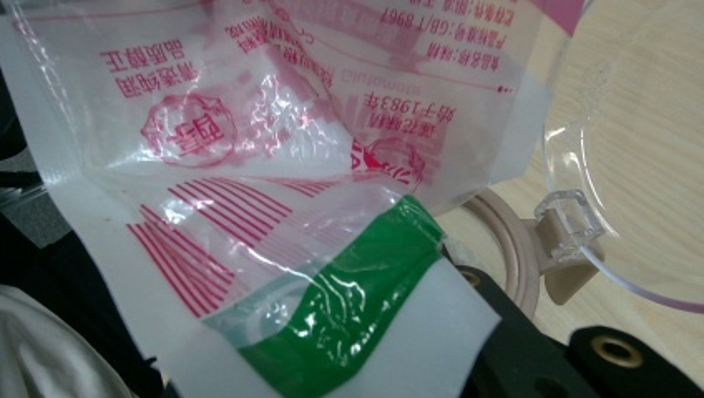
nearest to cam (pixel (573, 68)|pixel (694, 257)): pixel (694, 257)
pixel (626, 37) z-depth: 29.9 centimetres
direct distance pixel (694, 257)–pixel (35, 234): 145.6 centimetres
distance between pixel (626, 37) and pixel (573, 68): 6.0 centimetres
